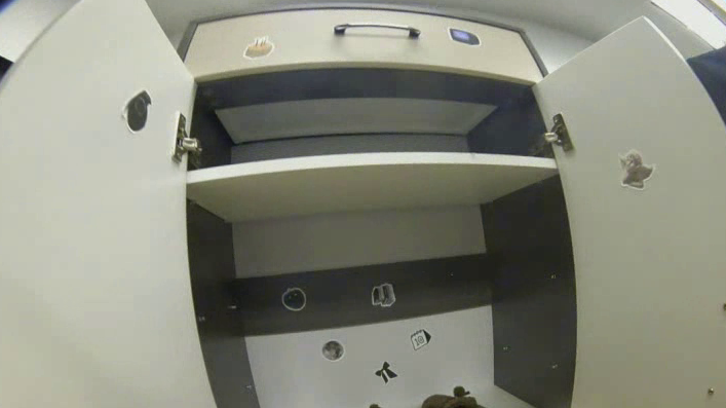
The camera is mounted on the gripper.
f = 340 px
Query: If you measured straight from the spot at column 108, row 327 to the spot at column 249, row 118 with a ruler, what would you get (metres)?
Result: Straight line: 0.454 metres.
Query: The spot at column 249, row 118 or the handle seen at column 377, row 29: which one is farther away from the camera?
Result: The farther one is the spot at column 249, row 118.
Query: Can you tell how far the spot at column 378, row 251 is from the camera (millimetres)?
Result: Depth: 612 millimetres.
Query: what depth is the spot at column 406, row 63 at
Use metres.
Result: Depth: 0.414 metres.
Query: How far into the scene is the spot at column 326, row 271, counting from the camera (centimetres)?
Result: Around 58.6 centimetres.
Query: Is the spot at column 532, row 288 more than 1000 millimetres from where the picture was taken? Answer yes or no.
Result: no
